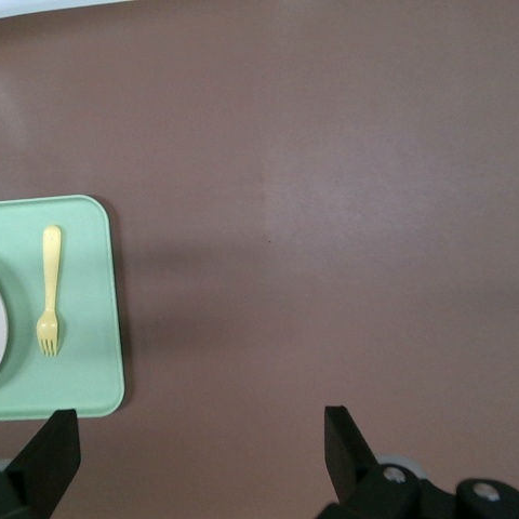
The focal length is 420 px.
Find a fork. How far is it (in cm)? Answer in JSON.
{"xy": [48, 327], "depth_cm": 50.0}
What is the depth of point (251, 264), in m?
0.485
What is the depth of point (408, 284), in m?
0.475
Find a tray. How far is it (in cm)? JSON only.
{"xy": [34, 384], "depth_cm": 51.1}
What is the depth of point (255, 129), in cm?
47.3
